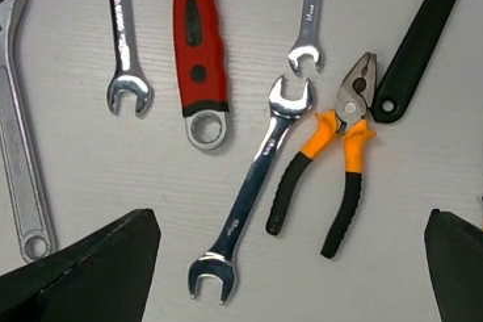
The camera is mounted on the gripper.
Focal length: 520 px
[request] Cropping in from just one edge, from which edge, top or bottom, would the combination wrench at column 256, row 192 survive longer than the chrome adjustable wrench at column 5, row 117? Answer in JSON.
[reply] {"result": "top"}
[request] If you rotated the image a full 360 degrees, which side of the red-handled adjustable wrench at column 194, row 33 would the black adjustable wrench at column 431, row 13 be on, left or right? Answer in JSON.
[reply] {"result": "right"}
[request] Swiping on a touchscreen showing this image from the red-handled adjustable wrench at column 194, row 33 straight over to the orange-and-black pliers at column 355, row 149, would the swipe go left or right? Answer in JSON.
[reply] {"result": "right"}
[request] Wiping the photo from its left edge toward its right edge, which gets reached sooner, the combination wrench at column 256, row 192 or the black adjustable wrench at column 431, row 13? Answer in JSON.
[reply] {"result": "the combination wrench"}
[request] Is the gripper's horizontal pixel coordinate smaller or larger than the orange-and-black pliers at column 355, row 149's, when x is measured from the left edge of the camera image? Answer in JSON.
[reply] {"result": "smaller"}
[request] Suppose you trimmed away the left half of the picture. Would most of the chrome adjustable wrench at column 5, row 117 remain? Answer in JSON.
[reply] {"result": "no"}
